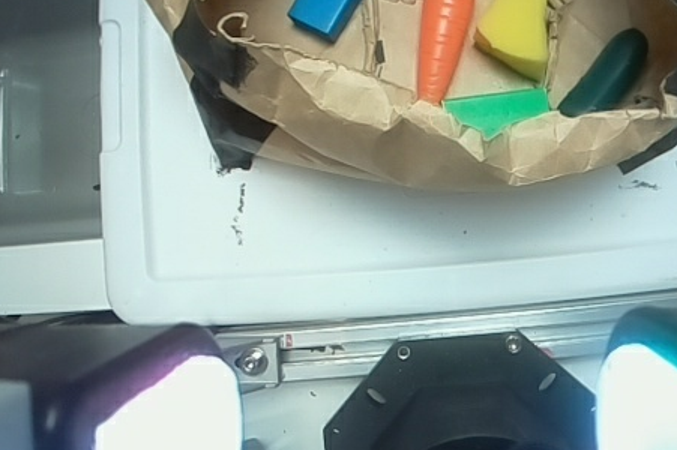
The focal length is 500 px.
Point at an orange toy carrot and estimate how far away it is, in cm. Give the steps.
Position in the image: (446, 11)
Opposite edges: (424, 5), (472, 11)
Apparent size = sqrt((472 - 424)**2 + (11 - 5)**2) = 48 px
Physical size ~ 2.8 cm
Distance = focal length * physical size / apparent size = 500 * 2.8 / 48 = 29.2 cm
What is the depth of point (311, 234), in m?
0.288
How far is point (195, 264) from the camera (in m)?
0.287
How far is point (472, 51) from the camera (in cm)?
29.1
